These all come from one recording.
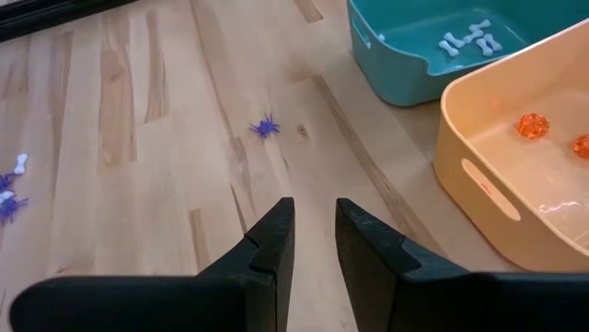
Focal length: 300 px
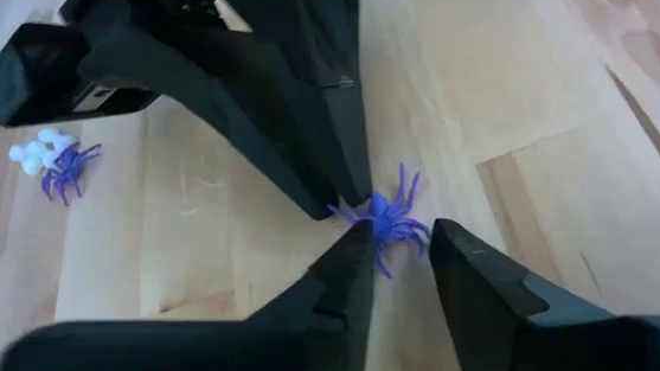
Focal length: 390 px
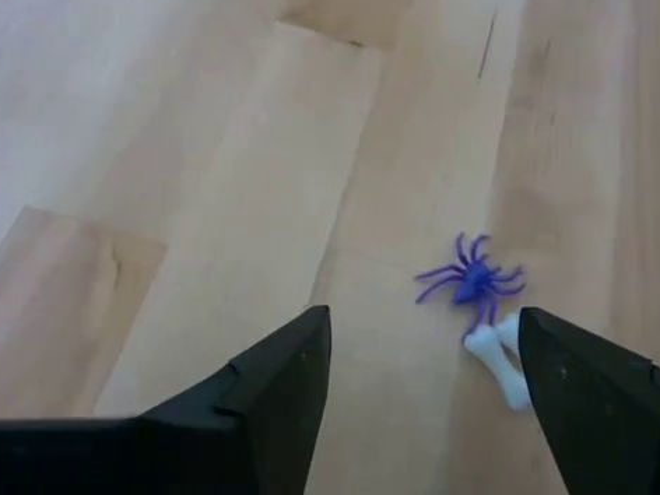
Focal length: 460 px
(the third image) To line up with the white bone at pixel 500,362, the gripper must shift right.
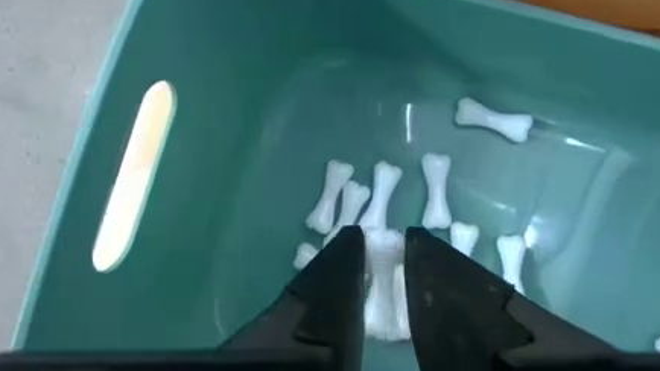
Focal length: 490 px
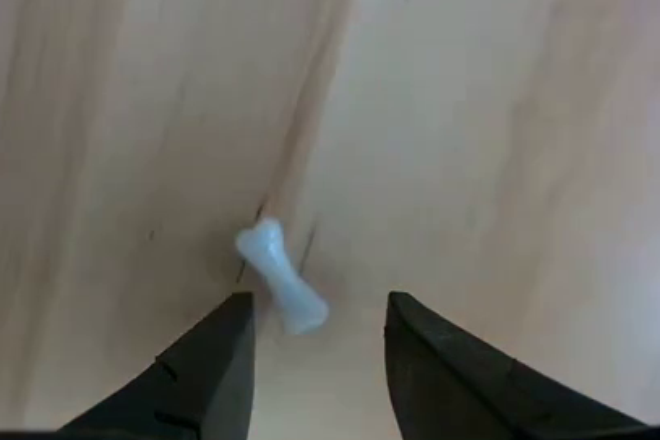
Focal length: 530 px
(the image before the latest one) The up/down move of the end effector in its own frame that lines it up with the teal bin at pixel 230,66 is 3.4 cm up.
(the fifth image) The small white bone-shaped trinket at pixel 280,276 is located 1.5 cm from the end effector's fingertips.
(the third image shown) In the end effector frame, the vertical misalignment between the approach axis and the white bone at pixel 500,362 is 1.9 cm down.
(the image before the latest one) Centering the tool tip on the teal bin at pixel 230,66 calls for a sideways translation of 4.1 cm left.
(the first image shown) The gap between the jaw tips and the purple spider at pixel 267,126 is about 21.6 cm.
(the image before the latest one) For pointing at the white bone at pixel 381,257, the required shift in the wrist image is down.
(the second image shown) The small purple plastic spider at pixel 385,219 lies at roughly 11.6 cm from the camera.
